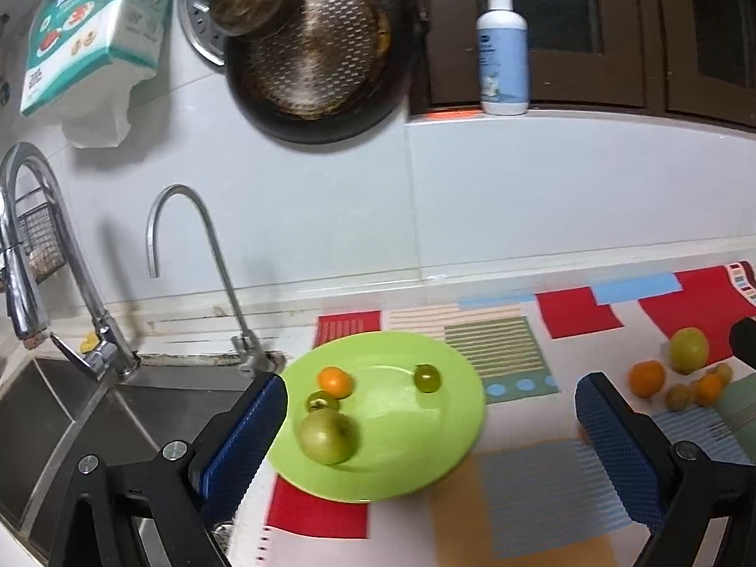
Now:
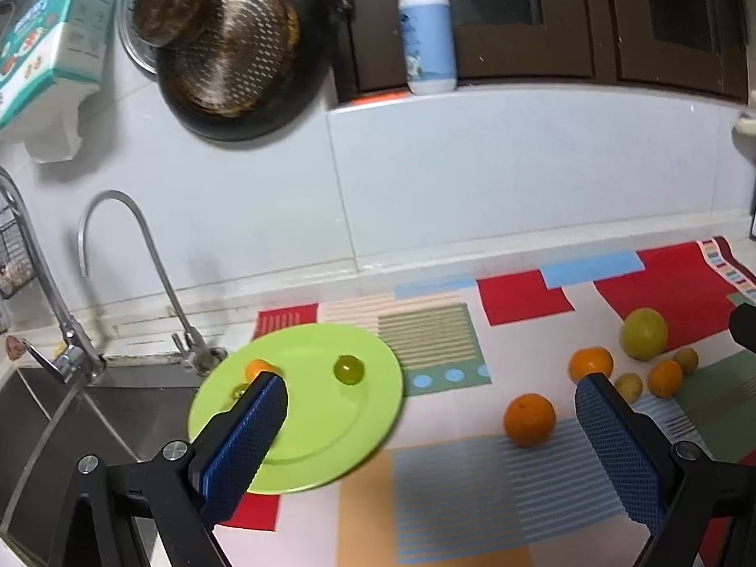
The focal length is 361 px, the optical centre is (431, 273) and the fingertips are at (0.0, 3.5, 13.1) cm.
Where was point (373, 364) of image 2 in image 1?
[449, 373]
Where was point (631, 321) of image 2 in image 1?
[679, 337]
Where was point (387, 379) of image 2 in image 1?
[466, 388]
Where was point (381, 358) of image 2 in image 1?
[457, 367]
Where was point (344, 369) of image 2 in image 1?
[424, 378]
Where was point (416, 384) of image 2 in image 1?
[491, 393]
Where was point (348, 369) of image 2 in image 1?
[428, 378]
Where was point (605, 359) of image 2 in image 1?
[660, 371]
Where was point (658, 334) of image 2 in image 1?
[702, 350]
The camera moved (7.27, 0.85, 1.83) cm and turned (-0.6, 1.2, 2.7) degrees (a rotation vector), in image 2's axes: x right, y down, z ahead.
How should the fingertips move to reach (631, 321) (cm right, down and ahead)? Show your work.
Same point in image 1: (679, 337)
Lens distortion: too large to triangulate
Depth by eye ≈ 30.9 cm
Right of the camera ≈ 19.4 cm
Down from the camera ≈ 4.6 cm
Offset = (right, down, depth) − fingertips = (19.4, 4.6, 30.9) − (0.0, 3.5, 13.1) = (19.4, 1.1, 17.8) cm
Between the fingers? no
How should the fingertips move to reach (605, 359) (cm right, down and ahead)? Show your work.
Same point in image 1: (660, 371)
Lens distortion: too large to triangulate
Depth by eye ≈ 28.0 cm
Right of the camera ≈ 15.1 cm
Down from the camera ≈ 7.4 cm
Offset = (right, down, depth) − fingertips = (15.1, 7.4, 28.0) − (0.0, 3.5, 13.1) = (15.1, 3.9, 14.9) cm
Between the fingers? no
